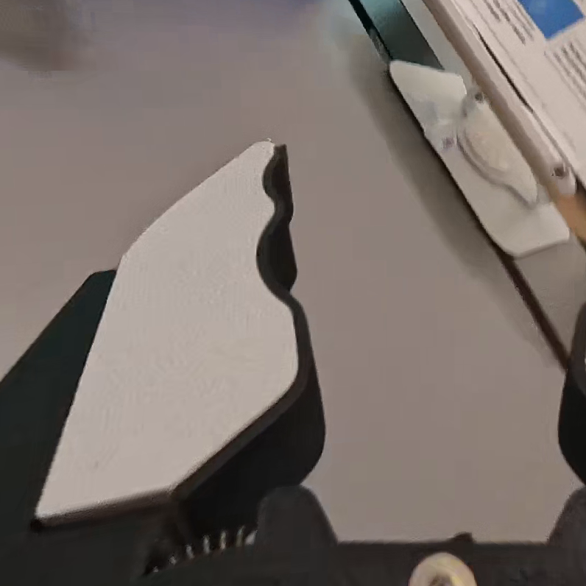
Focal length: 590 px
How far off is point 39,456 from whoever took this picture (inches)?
3.0
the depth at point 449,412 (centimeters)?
36.3
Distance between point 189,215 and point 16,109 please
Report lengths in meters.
0.239
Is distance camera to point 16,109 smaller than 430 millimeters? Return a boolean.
True
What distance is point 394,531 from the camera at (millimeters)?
305
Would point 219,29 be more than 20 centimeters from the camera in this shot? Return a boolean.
True
